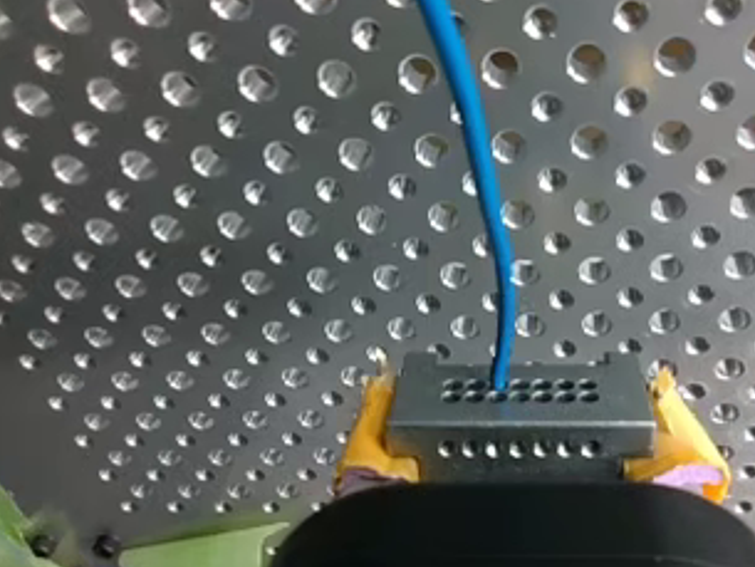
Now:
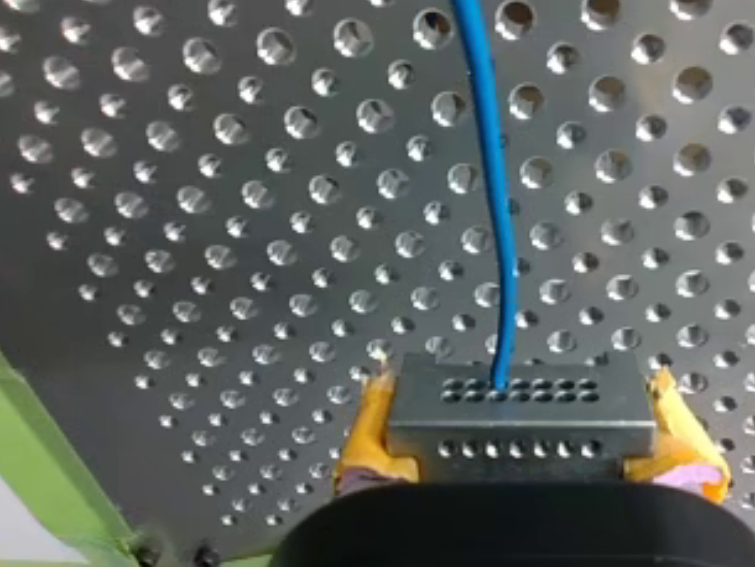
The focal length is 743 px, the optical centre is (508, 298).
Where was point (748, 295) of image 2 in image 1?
[723, 281]
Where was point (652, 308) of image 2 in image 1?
[623, 292]
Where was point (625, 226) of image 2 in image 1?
[598, 206]
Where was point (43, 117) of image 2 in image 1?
out of view
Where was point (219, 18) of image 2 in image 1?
out of view
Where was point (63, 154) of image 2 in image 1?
out of view
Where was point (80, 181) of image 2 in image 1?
out of view
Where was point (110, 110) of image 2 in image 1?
out of view
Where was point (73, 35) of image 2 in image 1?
out of view
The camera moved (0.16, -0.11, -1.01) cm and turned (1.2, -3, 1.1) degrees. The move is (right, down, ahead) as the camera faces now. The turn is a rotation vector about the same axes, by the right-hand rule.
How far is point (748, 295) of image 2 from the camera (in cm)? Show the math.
Match in image 1: (723, 281)
Lens distortion: small
With the camera's turn undone = (723, 281) rotated by (-1.2, 3, -1.1) degrees = (766, 292)
Shift in x = 766 − 748 = 18 px
Pixels from centre = 766 − 508 = 258 px
Depth = (focal length × move right − pixels from centre × move ahead) / shift = (743 × 0.16 − 258 × (-1.01)) / 18 = (118.88 − (-260.58)) / 18 = 379.46 / 18 = 21.1 cm
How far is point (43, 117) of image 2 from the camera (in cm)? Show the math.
Match in image 1: out of view, so can't triangulate
Estimated depth ≈ 20.4 cm
